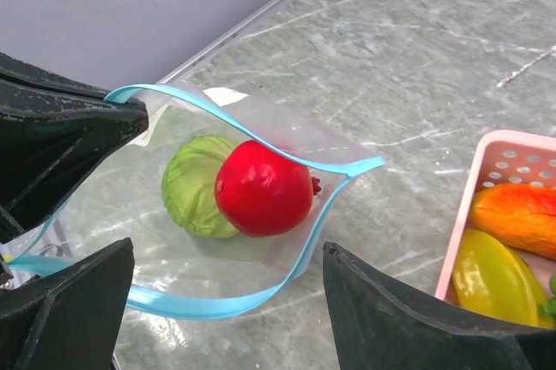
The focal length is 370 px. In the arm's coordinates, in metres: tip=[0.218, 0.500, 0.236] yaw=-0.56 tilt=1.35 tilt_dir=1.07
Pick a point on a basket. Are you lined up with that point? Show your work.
Basket: at (518, 157)
Spot straight below the gripper: (301, 329)
Offset right in the picture ≈ 0.183 m
Offset up in the picture ≈ 0.107 m
Picture right, in the arm's axes = (cos(yaw), sin(yaw)) = (cos(-0.56), sin(-0.56)) = (0.847, -0.531)
Picture up, in the arm's axes = (-sin(yaw), cos(yaw)) = (0.531, 0.847)
Move = offset right × picture right + offset up × picture up = 0.183 × (0.847, -0.531) + 0.107 × (0.531, 0.847) = (0.212, -0.007) m
New position = tip + move = (0.218, 0.500) + (0.212, -0.007) = (0.430, 0.493) m
Distance to move = √(0.212² + (-0.007)²) = 0.212 m
Lined up (within 0.02 m)? 0.212 ≥ 0.02, so no
